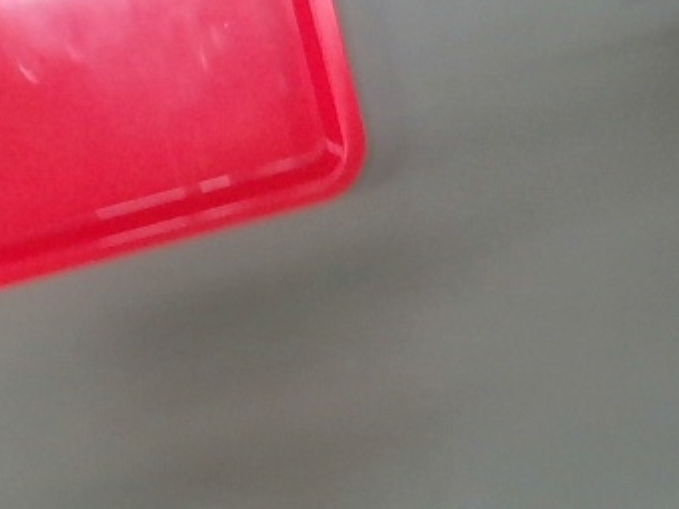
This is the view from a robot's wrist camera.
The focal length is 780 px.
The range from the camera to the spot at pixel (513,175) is 54.6 centimeters.
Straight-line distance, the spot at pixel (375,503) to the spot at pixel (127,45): 38.5 centimeters.
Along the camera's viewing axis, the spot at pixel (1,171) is 49.7 centimeters out.
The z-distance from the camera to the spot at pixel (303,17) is 48.5 centimeters.
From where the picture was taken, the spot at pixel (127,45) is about 48.6 centimeters away.
